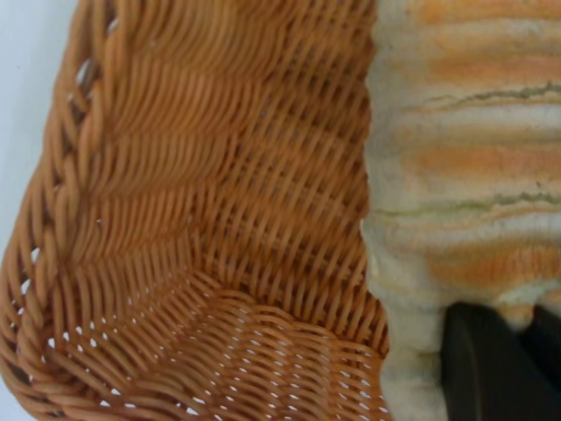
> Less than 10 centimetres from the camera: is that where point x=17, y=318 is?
No
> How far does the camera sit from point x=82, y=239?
Its depth is about 18 centimetres.
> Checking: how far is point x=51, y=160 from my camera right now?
Roughly 16 centimetres from the viewpoint.
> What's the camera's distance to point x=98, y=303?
About 19 centimetres.
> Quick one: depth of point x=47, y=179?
Roughly 16 centimetres.
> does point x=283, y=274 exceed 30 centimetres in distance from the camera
No
